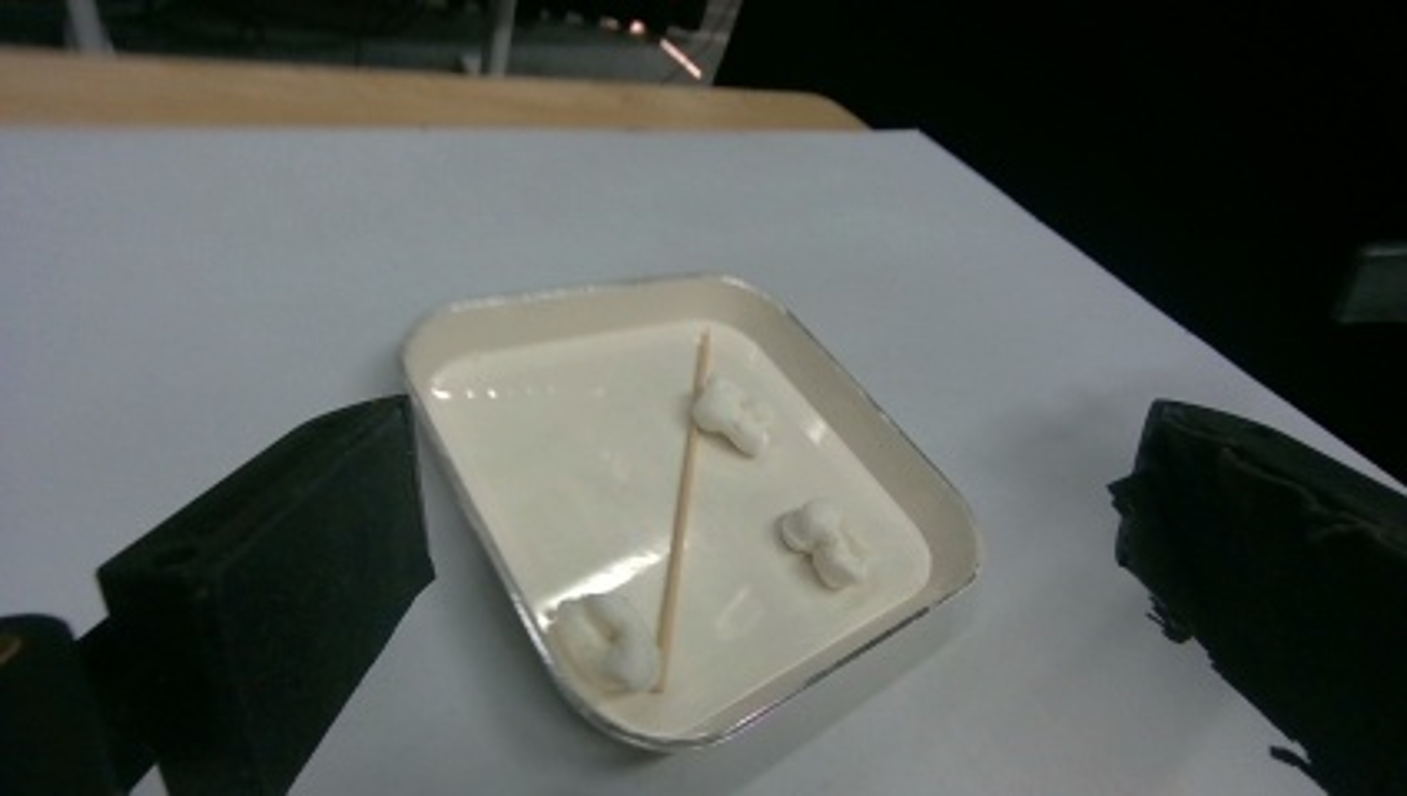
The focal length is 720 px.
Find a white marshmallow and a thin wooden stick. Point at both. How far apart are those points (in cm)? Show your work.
White marshmallow: at (731, 416), depth ≈ 23.7 cm
Thin wooden stick: at (705, 346), depth ≈ 27.8 cm
Offset in the image plane ≈ 2.7 cm
Depth offset = 27.8 − 23.7 = 4.1 cm
Total distance = √(offset in the image plane² + depth offset²) = √(2.7² + 4.1²) = 4.9 cm
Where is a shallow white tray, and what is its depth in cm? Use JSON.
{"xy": [549, 373], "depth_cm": 24.1}
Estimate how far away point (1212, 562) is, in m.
0.068
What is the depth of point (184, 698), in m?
0.056
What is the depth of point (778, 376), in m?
0.280
